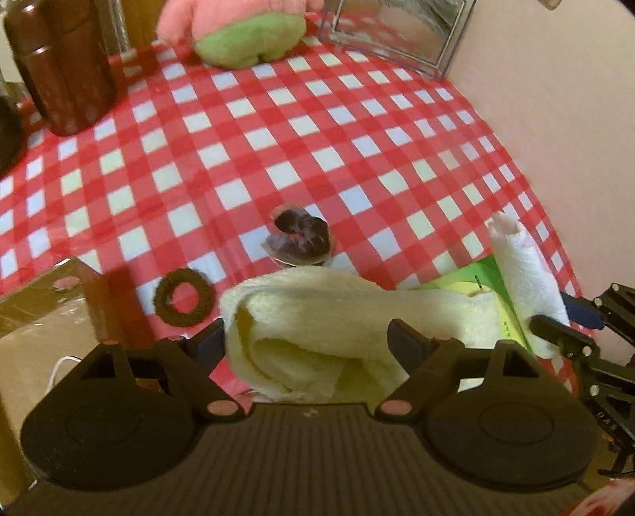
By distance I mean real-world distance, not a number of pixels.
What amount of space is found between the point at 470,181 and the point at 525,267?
243 mm

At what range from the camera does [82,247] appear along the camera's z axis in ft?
0.740

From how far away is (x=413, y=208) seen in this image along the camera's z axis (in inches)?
12.14

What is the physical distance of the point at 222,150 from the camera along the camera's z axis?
28.7 centimetres

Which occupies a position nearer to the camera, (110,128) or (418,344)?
(418,344)

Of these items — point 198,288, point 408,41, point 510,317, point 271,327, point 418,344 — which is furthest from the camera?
point 408,41

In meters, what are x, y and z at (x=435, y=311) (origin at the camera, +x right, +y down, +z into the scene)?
(0.078, 0.037, 0.170)

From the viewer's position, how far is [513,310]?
19.5cm

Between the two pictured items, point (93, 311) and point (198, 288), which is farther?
point (198, 288)

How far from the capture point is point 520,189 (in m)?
0.369

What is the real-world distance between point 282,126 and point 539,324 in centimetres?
31.1

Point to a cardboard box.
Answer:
(40,318)

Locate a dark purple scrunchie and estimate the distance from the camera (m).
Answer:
(302, 238), 0.234 m

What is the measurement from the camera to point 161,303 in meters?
0.226

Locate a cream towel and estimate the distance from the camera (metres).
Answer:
(341, 318), 0.160 metres

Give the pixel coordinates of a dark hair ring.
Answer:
(183,298)

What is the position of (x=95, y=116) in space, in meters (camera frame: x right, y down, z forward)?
(-0.263, -0.164, 0.263)

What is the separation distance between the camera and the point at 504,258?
0.153 metres

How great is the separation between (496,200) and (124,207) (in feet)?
1.480

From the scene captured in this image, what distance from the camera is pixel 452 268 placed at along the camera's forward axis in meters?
0.294

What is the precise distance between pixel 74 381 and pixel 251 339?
0.104 metres

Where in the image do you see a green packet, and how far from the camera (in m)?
(476,278), 0.199 m
